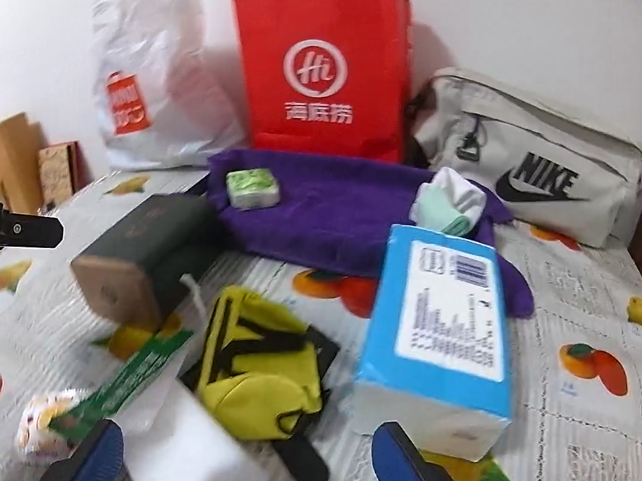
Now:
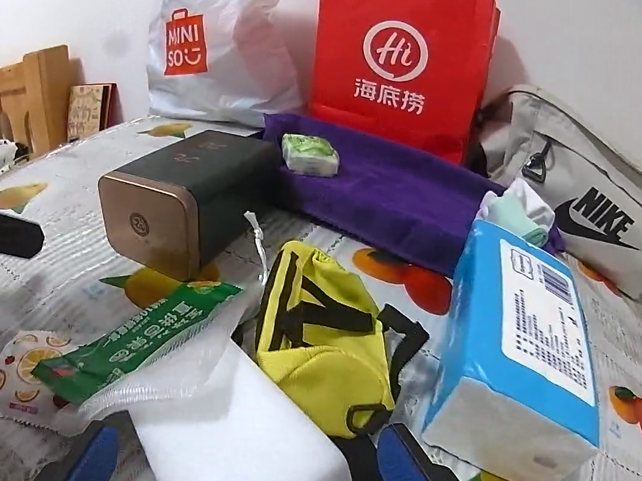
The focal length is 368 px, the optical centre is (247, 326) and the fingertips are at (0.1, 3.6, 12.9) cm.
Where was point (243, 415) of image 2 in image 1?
[184, 434]
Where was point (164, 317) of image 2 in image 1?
[139, 367]
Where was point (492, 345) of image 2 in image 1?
[387, 348]
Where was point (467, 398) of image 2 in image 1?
[367, 396]
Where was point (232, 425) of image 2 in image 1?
[177, 442]
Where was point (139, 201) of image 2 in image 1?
[104, 277]
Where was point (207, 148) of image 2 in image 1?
[151, 217]
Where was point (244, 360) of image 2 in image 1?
[186, 395]
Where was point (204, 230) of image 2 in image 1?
[162, 289]
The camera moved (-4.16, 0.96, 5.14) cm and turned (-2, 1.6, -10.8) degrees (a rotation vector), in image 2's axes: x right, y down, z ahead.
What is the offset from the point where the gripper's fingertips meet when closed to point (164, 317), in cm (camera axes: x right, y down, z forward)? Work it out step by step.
In image 1: (139, 367)
Lens distortion: too large to triangulate
Depth by eye ~ 19.6 cm
Right of the camera = (x - centre x) * depth / focal length = (164 - 247) * 19.6 / 368 = -4.4 cm
Down from the camera = (y - centre y) * depth / focal length = (317 - 326) * 19.6 / 368 = -0.5 cm
From the fingertips = (right, down, depth) - fingertips = (-4.4, -0.5, 19.6) - (0.1, 3.6, 12.9) = (-4.5, -4.1, 6.7) cm
Between the fingers? no
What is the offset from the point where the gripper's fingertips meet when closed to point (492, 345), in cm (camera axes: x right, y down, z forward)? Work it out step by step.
In image 1: (387, 348)
Lens distortion: too large to triangulate
Depth by eye ~ 13.5 cm
Right of the camera ~ 10.7 cm
Down from the camera ~ 0.8 cm
From the fingertips = (right, down, depth) - fingertips = (10.7, 0.8, 13.5) - (0.1, 3.6, 12.9) = (10.6, -2.8, 0.6) cm
Between the fingers? no
